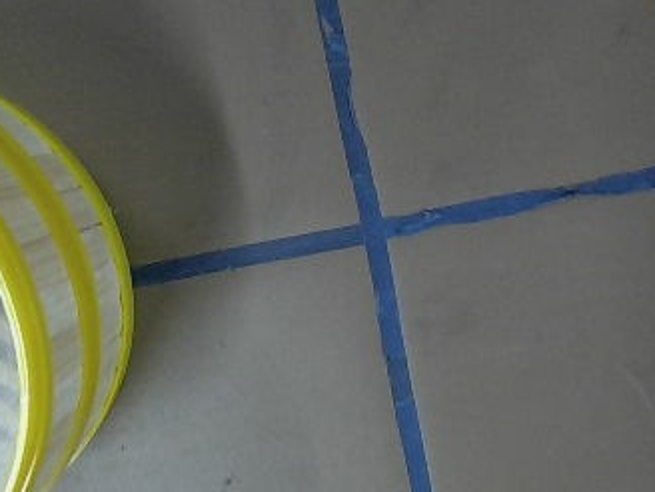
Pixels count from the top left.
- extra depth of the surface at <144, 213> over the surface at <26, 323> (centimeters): 11.5
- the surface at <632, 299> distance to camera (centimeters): 42.4
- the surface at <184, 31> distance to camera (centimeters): 42.5
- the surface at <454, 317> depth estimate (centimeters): 43.3
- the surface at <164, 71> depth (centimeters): 42.8
